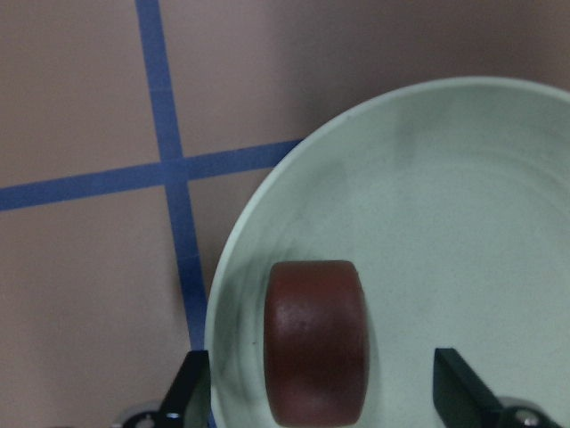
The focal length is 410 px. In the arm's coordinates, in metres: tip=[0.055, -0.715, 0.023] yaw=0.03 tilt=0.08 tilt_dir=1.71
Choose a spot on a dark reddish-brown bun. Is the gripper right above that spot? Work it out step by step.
Dark reddish-brown bun: at (317, 344)
Spot straight below the gripper: (319, 363)
Gap right in the picture ≈ -0.003 m
Gap up in the picture ≈ 0.015 m
Picture right, in the arm's axes = (cos(yaw), sin(yaw)) = (cos(0.03), sin(0.03)) = (1.000, 0.030)
Picture up, in the arm's axes = (-sin(yaw), cos(yaw)) = (-0.030, 1.000)
Move = gap right × picture right + gap up × picture up = -0.003 × (1.000, 0.030) + 0.015 × (-0.030, 1.000) = (-0.003, 0.015) m
Goal = tip + move = (0.055, -0.715) + (-0.003, 0.015) = (0.052, -0.700) m
Distance to move = √((-0.003)² + 0.015²) = 0.015 m
Lined up (within 0.02 m)? 0.015 < 0.02, so yes
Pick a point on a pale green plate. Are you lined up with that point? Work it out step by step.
Pale green plate: at (444, 196)
Spot straight below the gripper: (319, 363)
Gap right in the picture ≈ 0.054 m
Gap up in the picture ≈ 0.064 m
Picture right, in the arm's axes = (cos(yaw), sin(yaw)) = (cos(0.03), sin(0.03)) = (1.000, 0.030)
Picture up, in the arm's axes = (-sin(yaw), cos(yaw)) = (-0.030, 1.000)
Move = gap right × picture right + gap up × picture up = 0.054 × (1.000, 0.030) + 0.064 × (-0.030, 1.000) = (0.052, 0.066) m
Goal = tip + move = (0.055, -0.715) + (0.052, 0.066) = (0.107, -0.649) m
Distance to move = √(0.052² + 0.066²) = 0.084 m
Lined up (within 0.02 m)? 0.084 ≥ 0.02, so no
